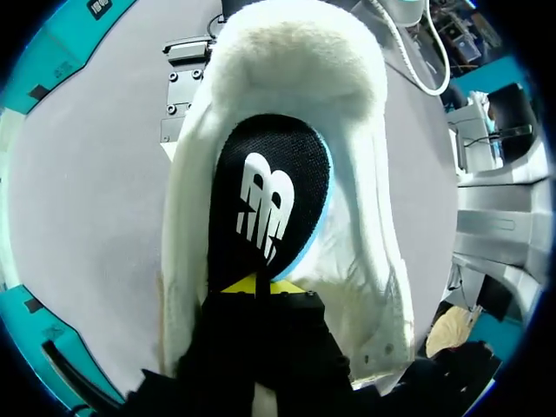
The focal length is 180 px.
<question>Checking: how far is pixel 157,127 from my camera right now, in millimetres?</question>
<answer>126mm.</answer>
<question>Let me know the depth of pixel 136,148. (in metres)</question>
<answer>0.12m.</answer>
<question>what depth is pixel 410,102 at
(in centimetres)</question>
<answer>17cm.</answer>
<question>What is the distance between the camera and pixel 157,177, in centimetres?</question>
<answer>13cm.</answer>
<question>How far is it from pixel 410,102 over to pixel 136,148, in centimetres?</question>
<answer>33cm.</answer>
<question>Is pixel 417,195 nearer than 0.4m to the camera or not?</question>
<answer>Yes.</answer>
